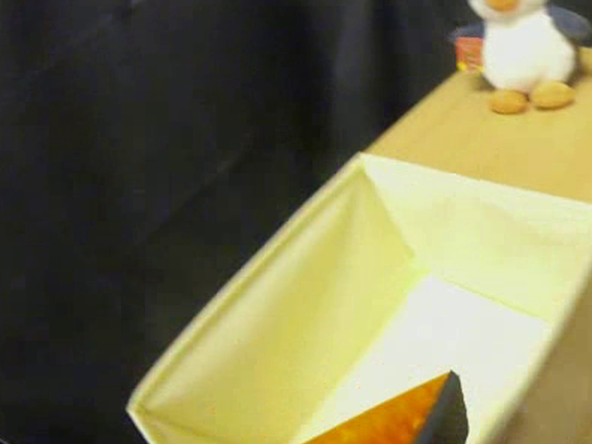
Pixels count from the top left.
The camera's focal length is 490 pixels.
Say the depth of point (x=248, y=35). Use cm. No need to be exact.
87 cm.
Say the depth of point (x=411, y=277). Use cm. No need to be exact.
42 cm.
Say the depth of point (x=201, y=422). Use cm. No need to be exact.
32 cm.
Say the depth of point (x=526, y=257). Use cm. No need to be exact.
28 cm.
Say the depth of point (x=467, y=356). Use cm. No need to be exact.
36 cm.
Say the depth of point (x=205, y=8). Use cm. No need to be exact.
81 cm.
